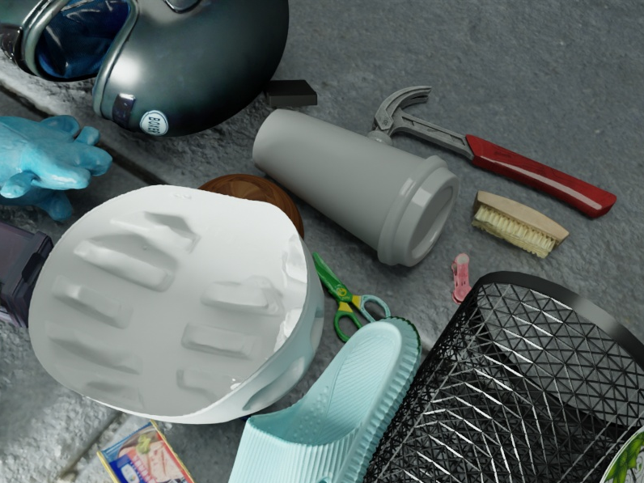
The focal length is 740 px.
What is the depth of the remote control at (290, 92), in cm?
91.4
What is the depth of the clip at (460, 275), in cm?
84.8
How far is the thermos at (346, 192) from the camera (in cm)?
84.9
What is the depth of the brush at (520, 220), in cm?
88.0
